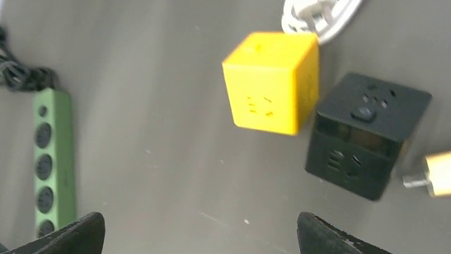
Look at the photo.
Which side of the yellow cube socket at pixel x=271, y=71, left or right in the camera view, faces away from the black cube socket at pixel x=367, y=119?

left

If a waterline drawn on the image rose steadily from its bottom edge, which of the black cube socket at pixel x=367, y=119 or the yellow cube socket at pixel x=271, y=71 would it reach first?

the black cube socket

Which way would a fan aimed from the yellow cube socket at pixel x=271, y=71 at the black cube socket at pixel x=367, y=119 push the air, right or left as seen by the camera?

right

